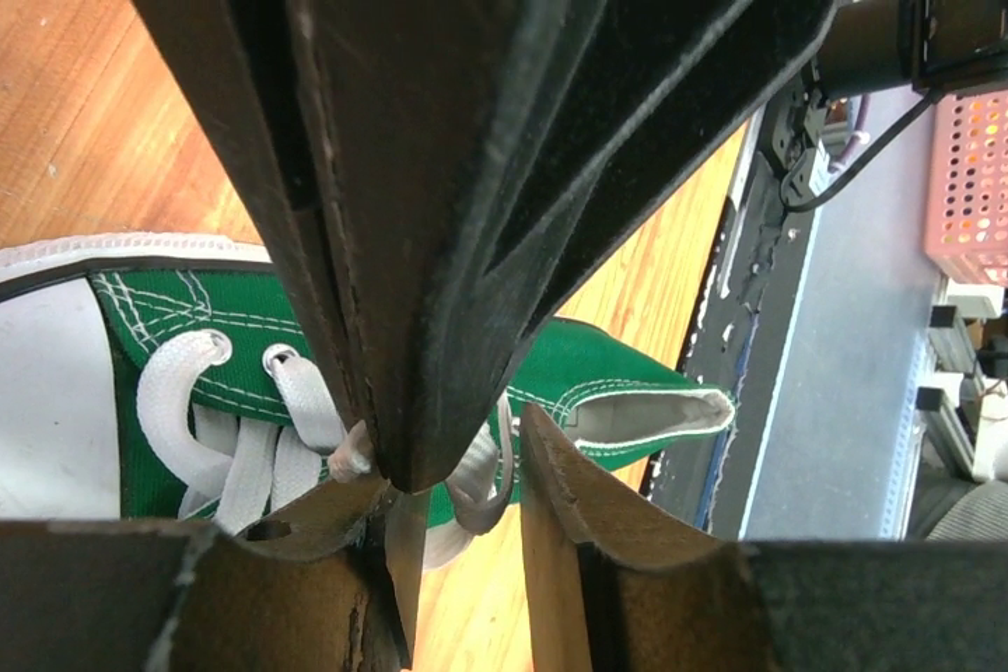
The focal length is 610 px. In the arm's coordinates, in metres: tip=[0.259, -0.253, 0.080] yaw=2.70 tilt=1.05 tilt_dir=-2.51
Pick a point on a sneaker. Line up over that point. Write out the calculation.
Sneaker: at (101, 391)
Where the gripper would land: (336, 387)
Gap right in the image ≈ -0.075 m
Gap up in the image ≈ 0.007 m
Image right, in the arm's axes = (cos(yaw), sin(yaw)) = (cos(2.70), sin(2.70)) = (-0.904, 0.427)
Image up, in the arm's axes = (-sin(yaw), cos(yaw)) = (-0.427, -0.904)
Move = gap right * image right + gap up * image up = -0.075 * (-0.904, 0.427) + 0.007 * (-0.427, -0.904) = (0.065, -0.038) m
Target = tip + move = (0.259, -0.253) + (0.065, -0.038) = (0.324, -0.291) m
Length of the move = sqrt(0.065^2 + (-0.038)^2) = 0.075 m
Lined up before the move (within 0.02 m)? 0.075 >= 0.02, so no
